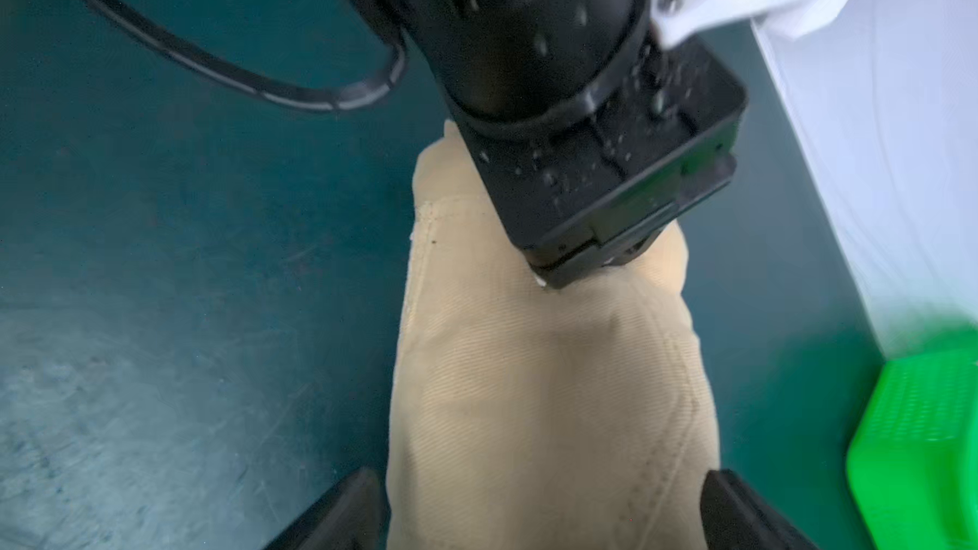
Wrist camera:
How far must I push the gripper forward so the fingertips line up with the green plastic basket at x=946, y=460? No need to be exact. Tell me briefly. 15 cm forward.
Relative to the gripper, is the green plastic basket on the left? No.
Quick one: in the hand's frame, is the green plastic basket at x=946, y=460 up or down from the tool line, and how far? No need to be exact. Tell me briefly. It's 16 cm down in the gripper's frame.
